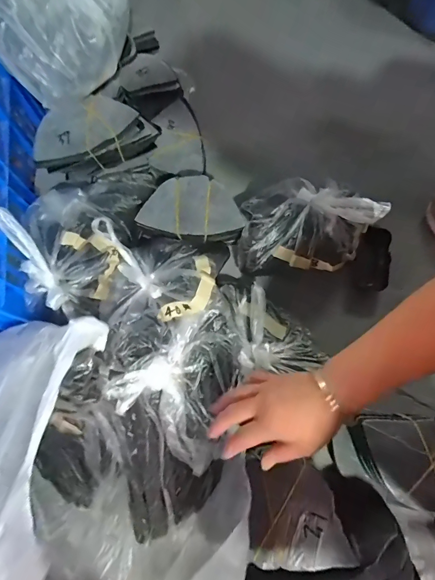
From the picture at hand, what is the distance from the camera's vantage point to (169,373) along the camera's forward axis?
48.3 cm

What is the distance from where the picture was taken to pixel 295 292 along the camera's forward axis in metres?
0.546

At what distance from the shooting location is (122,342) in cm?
48.0

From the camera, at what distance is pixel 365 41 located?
0.655 metres

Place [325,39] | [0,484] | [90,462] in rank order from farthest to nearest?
[325,39], [90,462], [0,484]

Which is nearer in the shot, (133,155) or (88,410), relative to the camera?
(88,410)

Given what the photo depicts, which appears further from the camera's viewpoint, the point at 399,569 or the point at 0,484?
the point at 399,569

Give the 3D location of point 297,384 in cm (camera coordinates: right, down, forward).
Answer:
(8.2, 9.3, 36.3)

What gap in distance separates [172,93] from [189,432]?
54.5cm

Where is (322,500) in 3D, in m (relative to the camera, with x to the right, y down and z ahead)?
(0.119, 0.231, 0.414)

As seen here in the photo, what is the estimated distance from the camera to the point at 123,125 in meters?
0.519

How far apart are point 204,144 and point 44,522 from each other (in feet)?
1.968

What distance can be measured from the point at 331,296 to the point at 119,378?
34.3cm

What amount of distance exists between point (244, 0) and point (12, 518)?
3.465 ft

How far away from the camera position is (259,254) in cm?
52.1

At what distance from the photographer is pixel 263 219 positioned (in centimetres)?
52.2

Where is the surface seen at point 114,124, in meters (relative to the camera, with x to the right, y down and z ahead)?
(-0.158, -0.258, 0.513)

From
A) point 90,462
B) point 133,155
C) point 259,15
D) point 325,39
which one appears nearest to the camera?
point 90,462

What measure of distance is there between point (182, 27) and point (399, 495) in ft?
3.982

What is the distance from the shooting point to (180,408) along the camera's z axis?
0.469 metres

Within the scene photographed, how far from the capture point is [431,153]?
629mm

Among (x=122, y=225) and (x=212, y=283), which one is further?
(x=122, y=225)

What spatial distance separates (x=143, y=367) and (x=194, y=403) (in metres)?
0.083
